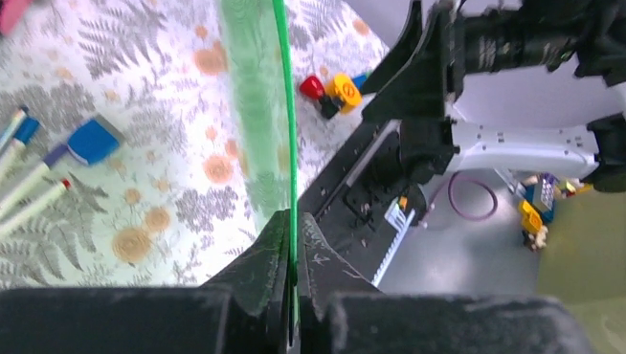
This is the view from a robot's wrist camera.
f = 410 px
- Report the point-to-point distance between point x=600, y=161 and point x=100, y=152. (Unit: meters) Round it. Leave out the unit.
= 0.63
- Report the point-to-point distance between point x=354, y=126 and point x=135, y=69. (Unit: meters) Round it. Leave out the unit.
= 0.36
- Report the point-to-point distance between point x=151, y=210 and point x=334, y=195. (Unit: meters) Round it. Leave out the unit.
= 0.27
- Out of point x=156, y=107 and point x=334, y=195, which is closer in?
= point x=156, y=107
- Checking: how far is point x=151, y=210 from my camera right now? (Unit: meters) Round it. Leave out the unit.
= 0.48
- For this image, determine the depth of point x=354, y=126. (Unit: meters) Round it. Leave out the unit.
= 0.71
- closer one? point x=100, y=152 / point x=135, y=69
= point x=100, y=152
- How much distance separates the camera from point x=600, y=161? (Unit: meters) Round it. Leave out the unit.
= 0.56
